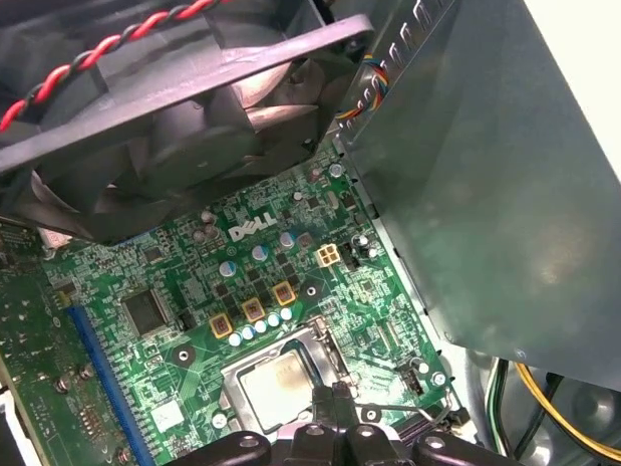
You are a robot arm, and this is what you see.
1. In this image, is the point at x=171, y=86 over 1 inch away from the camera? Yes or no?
Yes.
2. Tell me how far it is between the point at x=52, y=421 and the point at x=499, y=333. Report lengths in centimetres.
18.0 centimetres.
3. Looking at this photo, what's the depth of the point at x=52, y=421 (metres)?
0.139 metres.
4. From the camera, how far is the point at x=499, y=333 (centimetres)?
17.3 centimetres.
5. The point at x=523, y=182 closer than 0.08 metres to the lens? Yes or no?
No.
